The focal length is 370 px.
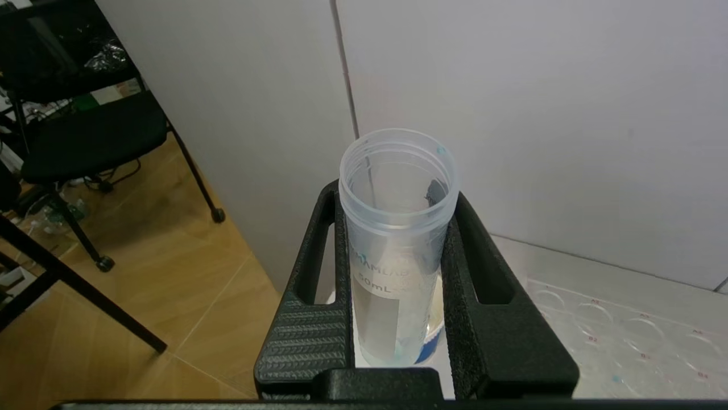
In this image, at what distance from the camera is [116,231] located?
1.679 m

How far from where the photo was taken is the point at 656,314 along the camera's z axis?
0.378m

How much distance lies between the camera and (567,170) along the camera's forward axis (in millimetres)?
367

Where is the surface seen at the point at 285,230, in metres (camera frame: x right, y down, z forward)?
(-0.162, 0.062, 0.794)

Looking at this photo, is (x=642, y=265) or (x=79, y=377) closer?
(x=642, y=265)

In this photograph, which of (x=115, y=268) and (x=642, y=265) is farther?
(x=115, y=268)

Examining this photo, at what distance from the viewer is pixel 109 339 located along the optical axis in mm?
1306

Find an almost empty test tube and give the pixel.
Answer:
[397, 239]

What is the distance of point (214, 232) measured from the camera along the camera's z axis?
157.8 centimetres

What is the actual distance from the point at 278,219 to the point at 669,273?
63.7 cm

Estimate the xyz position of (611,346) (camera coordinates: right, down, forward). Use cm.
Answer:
(25.0, 14.3, 36.1)

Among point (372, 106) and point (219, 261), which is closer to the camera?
point (372, 106)

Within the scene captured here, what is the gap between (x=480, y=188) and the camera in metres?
0.435

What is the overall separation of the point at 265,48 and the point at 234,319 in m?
1.075

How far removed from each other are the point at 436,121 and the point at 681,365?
330 mm

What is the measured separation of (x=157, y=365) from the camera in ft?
3.960

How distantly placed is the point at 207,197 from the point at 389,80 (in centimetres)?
149.1

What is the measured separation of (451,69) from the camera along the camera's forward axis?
1.141 feet
